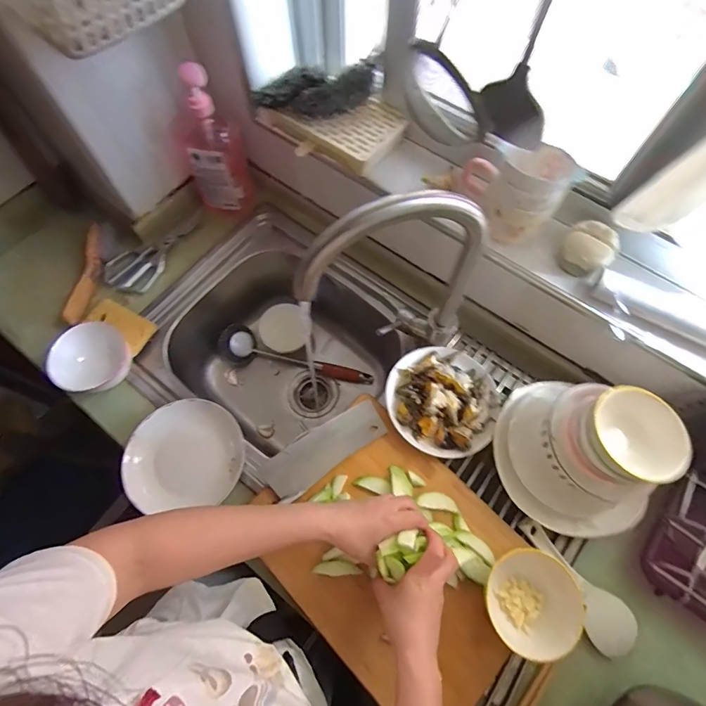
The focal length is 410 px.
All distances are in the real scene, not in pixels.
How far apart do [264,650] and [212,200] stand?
0.748 metres

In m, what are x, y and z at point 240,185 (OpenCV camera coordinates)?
(-0.210, -0.312, 0.758)

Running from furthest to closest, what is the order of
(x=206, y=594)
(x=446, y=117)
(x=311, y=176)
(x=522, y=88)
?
(x=311, y=176) → (x=446, y=117) → (x=206, y=594) → (x=522, y=88)

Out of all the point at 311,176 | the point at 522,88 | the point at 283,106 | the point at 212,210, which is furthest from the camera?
the point at 212,210

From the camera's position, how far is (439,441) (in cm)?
61.3

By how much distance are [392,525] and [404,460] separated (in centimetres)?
15.1

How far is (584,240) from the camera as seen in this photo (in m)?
0.532

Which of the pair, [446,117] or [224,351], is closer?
[446,117]

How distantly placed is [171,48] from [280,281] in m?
0.434

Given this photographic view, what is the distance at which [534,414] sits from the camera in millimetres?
608

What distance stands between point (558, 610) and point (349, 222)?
1.690ft

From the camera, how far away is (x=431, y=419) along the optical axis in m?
0.619

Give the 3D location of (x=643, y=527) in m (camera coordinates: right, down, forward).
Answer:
(0.417, 0.252, 0.583)

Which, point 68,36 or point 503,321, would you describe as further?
point 503,321

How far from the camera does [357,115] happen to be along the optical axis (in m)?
0.651

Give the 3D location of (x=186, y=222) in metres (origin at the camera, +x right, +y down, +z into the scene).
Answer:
(-0.331, -0.259, 0.806)

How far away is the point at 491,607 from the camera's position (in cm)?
49.5

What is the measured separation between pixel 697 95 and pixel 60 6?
66.0 centimetres

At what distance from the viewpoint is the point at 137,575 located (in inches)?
15.34

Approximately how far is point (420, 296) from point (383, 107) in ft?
1.033

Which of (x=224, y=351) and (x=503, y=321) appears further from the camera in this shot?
(x=224, y=351)

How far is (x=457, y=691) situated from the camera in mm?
499

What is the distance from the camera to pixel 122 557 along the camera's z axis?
0.382 m
